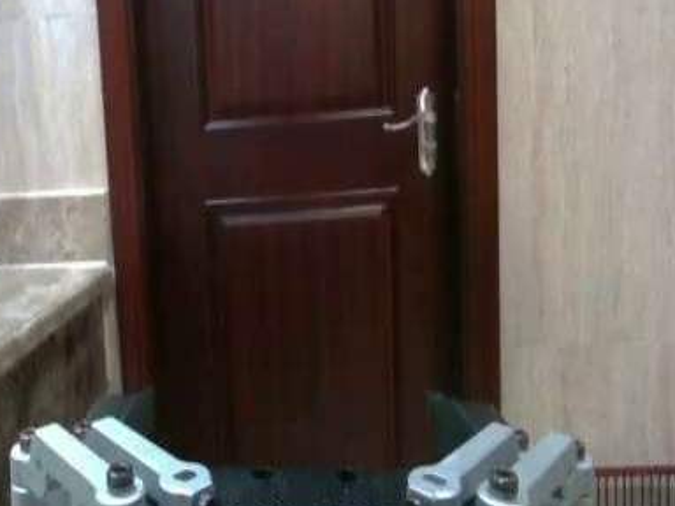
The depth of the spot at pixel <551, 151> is 1.26 m.
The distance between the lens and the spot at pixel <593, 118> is 1.26 m.
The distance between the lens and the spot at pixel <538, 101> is 1.24 m.
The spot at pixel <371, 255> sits 1.35 m from the camera.
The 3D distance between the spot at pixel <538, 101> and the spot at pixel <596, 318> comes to 0.37 m.
